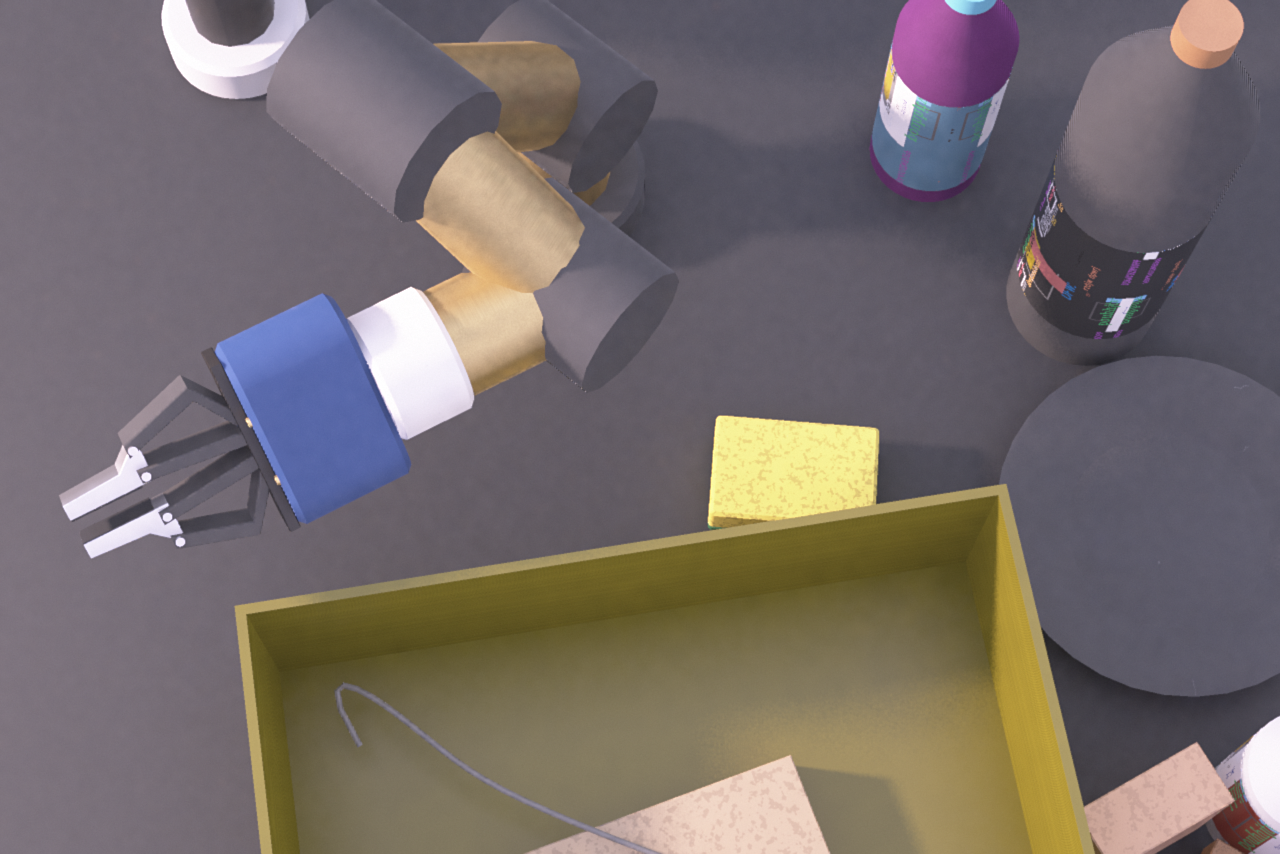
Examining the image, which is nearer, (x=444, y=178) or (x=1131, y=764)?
(x=444, y=178)

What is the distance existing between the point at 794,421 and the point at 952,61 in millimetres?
228

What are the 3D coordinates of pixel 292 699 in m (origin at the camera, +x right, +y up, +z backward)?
(-0.192, -0.150, -1.221)

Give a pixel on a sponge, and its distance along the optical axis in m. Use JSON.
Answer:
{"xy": [789, 470], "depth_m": 1.243}

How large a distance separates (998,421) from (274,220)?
44.6 centimetres

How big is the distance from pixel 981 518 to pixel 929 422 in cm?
12.0

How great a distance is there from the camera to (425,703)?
1.221m

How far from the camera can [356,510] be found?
1264 mm

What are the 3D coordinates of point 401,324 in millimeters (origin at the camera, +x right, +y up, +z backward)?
(-116, 50, -1075)

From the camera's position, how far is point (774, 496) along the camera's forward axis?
1238 millimetres

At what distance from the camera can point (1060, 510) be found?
1.261m

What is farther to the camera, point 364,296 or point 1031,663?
point 364,296

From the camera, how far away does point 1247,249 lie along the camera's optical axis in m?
1.326

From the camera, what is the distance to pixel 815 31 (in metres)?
1.377

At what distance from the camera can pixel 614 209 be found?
1.293m

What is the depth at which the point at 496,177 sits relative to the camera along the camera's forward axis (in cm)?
105.5

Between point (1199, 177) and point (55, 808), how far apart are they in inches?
27.04

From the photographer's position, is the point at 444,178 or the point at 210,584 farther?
the point at 210,584
